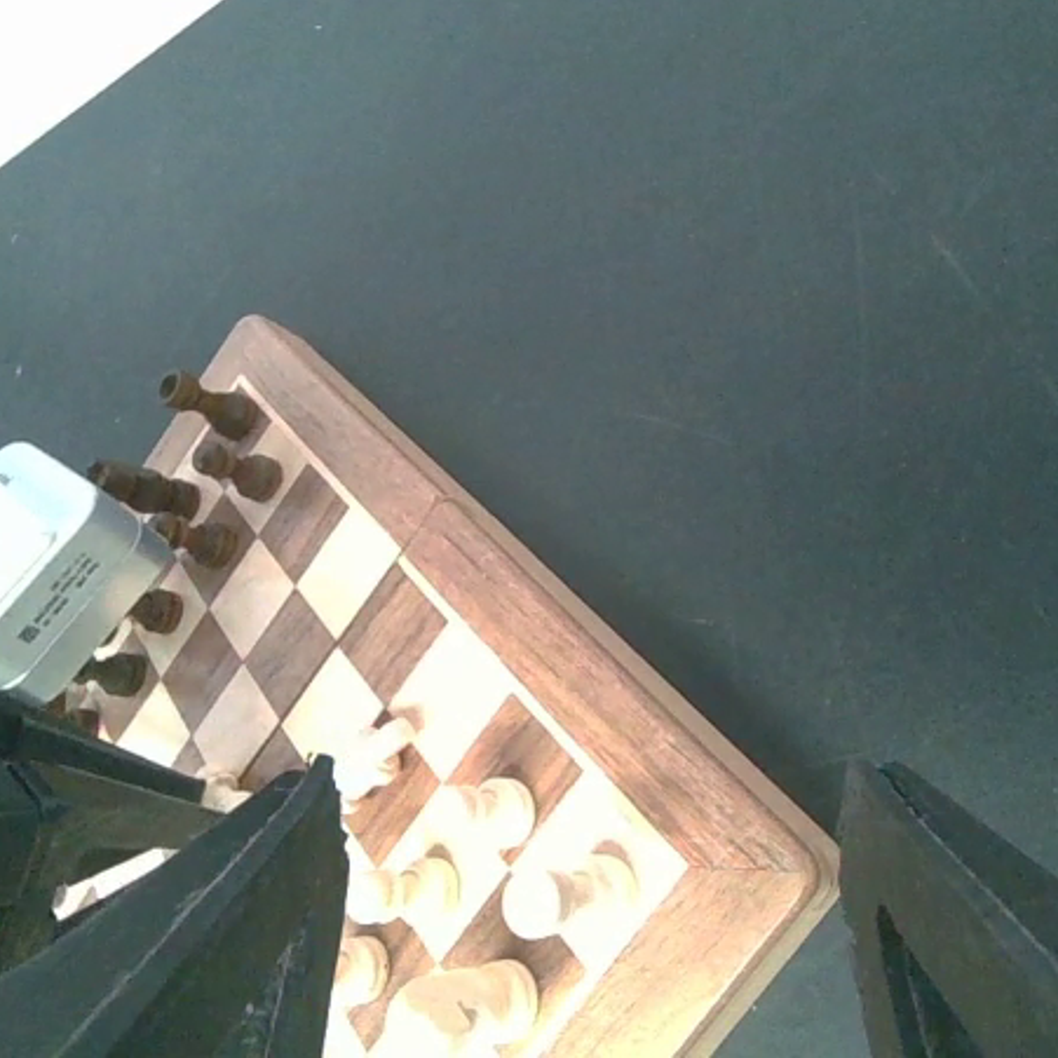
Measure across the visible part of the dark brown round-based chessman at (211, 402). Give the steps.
Real size ≈ 3.3 cm
Edge pixels: (166, 378), (254, 426)
Size in the image = √((254 − 166)² + (426 − 378)²) = 100 px
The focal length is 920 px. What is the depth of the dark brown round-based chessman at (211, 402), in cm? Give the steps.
Distance from the camera = focal length × real size / size in the image = 920 × 3.3 / 100 = 30.4 cm
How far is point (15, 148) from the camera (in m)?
0.657
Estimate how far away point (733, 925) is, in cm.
18.8
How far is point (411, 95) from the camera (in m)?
0.381
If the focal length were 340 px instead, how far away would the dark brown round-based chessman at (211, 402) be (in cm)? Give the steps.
Distance from the camera = focal length × real size / size in the image = 340 × 3.3 / 100 = 11.2 cm
